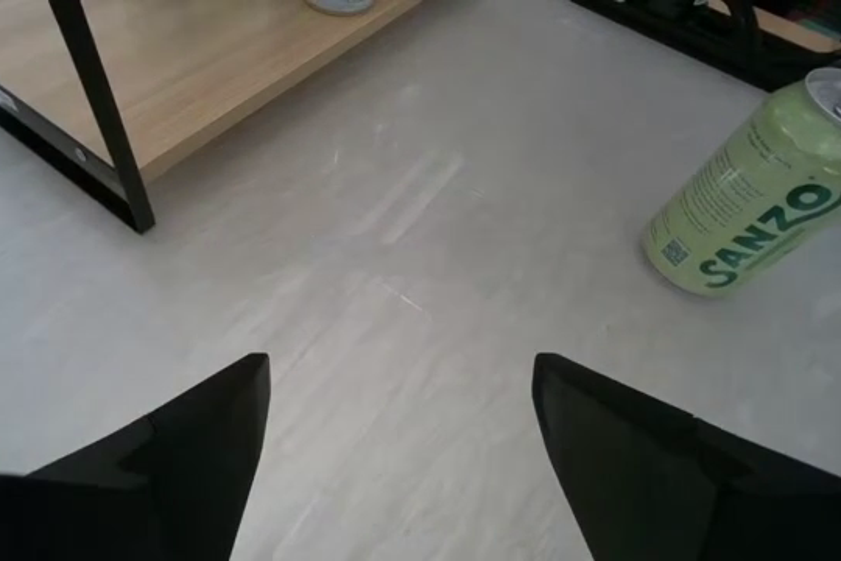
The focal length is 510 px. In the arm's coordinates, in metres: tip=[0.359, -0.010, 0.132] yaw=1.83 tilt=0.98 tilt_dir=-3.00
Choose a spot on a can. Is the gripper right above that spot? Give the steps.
Can: pixel (763, 194)
Going straight down, the gripper lands at: (324, 508)
Offset right in the image ≈ 0.202 m
Offset up in the image ≈ 0.131 m
Image right, in the arm's axes = (cos(yaw), sin(yaw)) = (cos(1.83), sin(1.83)) = (-0.256, 0.967)
Image up, in the arm's axes = (-sin(yaw), cos(yaw)) = (-0.967, -0.256)
Move = offset right × image right + offset up × image up = 0.202 × (-0.256, 0.967) + 0.131 × (-0.967, -0.256) = (-0.178, 0.162) m
New position = tip + move = (0.359, -0.010) + (-0.178, 0.162) = (0.181, 0.152) m
Length of the move = √((-0.178)² + 0.162²) = 0.241 m
Lined up (within 0.02 m)? 0.241 ≥ 0.02, so no
